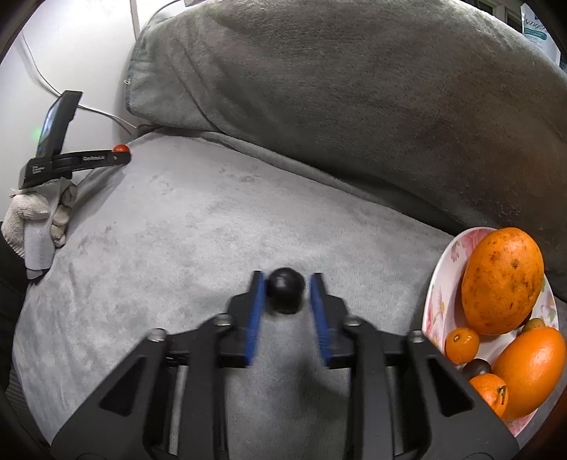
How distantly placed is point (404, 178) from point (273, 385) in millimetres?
176

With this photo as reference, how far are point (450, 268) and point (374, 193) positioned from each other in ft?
0.334

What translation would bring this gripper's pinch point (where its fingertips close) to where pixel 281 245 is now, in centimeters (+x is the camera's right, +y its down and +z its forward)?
(-0.3, -2.1, 3.0)

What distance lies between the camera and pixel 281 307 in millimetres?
121

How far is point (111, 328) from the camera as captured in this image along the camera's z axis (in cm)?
11.3

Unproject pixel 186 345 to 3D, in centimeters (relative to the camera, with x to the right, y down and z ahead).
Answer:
(-3.5, 4.3, 6.3)

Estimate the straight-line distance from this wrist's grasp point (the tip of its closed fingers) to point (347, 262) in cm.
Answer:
4.7

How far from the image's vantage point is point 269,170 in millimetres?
217

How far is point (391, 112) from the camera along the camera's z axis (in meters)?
0.124

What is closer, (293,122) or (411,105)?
(411,105)

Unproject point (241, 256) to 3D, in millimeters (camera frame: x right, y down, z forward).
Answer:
(-31, 24, 155)

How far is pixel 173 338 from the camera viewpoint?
0.065 metres

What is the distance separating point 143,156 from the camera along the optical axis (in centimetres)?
26.1

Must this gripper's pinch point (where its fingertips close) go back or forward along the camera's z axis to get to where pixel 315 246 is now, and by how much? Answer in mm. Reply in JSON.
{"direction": "forward", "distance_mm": 28}

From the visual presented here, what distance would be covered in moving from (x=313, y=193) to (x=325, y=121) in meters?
0.064

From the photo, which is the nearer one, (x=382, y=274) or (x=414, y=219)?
(x=382, y=274)

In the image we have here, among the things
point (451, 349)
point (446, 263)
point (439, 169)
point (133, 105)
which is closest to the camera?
point (451, 349)

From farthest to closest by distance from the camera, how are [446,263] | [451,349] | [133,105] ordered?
[133,105] > [446,263] > [451,349]

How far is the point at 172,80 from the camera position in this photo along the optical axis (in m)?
0.234

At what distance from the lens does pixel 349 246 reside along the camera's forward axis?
0.511 feet

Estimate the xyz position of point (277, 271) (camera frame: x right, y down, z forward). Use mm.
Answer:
(-4, 27, 122)

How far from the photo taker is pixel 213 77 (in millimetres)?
192

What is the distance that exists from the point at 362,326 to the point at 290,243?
0.310 ft

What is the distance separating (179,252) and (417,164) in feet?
0.648

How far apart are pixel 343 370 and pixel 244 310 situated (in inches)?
2.82

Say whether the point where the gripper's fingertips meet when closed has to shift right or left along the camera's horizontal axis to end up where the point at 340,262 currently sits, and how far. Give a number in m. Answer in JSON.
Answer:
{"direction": "right", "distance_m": 0.038}

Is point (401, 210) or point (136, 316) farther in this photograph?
point (401, 210)
